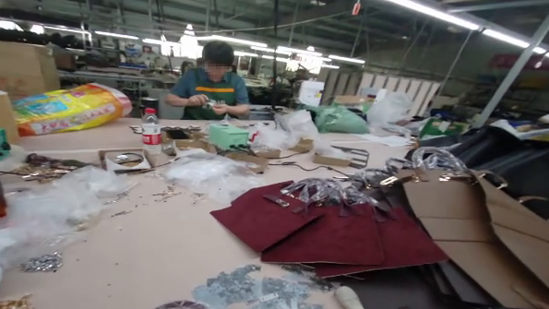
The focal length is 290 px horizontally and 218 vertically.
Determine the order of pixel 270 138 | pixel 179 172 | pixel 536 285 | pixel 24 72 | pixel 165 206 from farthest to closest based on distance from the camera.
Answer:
pixel 24 72 > pixel 270 138 > pixel 179 172 > pixel 165 206 > pixel 536 285

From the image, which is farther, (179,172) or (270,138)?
(270,138)

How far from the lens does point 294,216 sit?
64.3 cm

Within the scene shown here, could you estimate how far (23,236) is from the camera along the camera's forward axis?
49.7 centimetres

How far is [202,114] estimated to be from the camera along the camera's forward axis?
2.022 metres

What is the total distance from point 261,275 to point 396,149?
1.553 metres

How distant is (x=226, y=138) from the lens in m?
1.151

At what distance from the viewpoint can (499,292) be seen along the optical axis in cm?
43.1

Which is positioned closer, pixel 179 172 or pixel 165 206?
pixel 165 206

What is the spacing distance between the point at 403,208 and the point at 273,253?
13.54 inches

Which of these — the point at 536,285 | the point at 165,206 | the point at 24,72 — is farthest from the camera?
the point at 24,72

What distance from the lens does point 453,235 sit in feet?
1.928

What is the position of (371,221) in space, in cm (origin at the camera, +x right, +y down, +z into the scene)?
(20.5, 18.8, 59.5)

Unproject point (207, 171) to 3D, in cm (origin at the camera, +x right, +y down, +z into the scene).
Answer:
(-21.6, 7.6, 92.0)

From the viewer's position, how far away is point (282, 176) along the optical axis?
41.17 inches

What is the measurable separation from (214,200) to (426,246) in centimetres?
52.3

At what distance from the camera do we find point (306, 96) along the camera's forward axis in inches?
101.99

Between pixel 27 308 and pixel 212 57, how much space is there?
191.4cm

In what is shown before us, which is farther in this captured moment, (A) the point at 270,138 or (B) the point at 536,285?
(A) the point at 270,138

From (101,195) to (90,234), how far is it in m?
0.186

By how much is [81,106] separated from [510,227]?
5.604 feet

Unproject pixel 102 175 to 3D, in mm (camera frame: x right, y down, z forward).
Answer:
(-497, 82, 814)

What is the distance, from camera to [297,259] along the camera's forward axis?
0.544 metres
